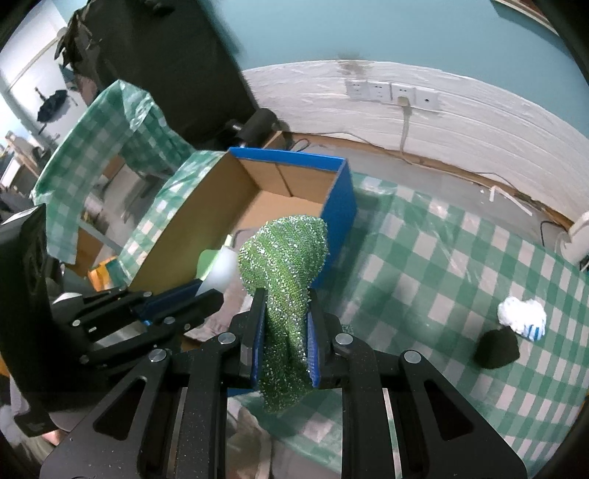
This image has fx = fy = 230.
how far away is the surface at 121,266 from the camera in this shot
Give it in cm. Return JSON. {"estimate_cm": 49.2}
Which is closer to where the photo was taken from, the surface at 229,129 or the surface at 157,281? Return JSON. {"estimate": "surface at 157,281"}
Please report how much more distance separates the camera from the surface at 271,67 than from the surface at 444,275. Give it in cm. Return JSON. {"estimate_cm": 50.3}
